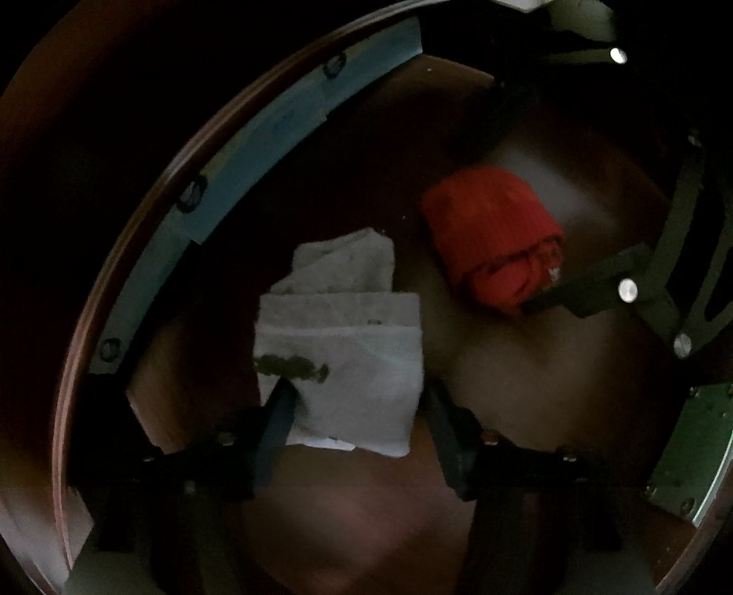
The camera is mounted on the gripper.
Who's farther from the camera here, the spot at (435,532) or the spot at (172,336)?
the spot at (172,336)
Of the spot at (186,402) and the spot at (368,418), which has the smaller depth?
the spot at (368,418)
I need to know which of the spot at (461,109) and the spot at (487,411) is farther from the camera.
the spot at (461,109)
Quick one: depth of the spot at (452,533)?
9.7 centimeters
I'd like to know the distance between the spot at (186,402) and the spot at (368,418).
10.1 centimeters
